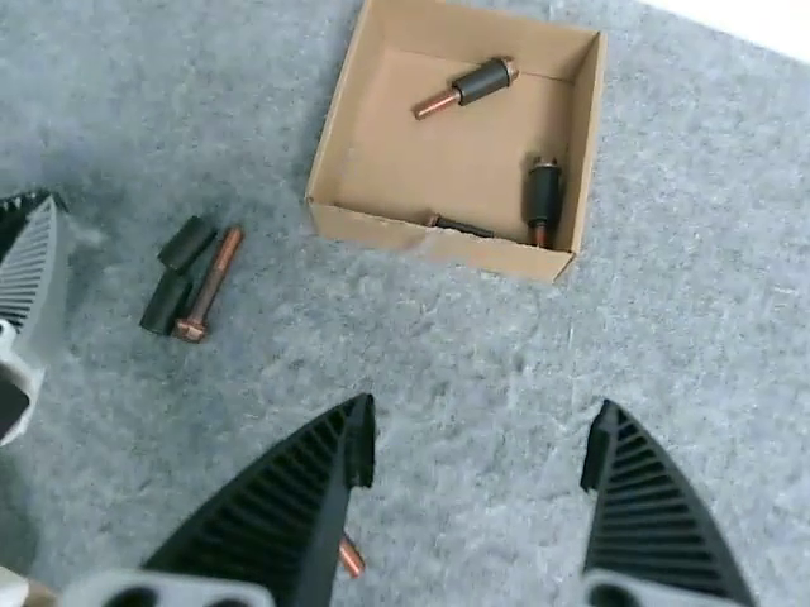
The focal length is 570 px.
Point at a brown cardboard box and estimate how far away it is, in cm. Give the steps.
Location: (430, 240)
Opposite edges: (330, 108), (593, 161)
Size in the image = sqrt((593 - 330)^2 + (161 - 108)^2) = 268 px
Actual size: about 15.1 cm
Distance = focal length * actual size / size in the image = 570 * 15.1 / 268 = 32.1 cm
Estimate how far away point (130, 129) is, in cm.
37.5
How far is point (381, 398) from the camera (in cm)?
32.9
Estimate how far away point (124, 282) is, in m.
0.346
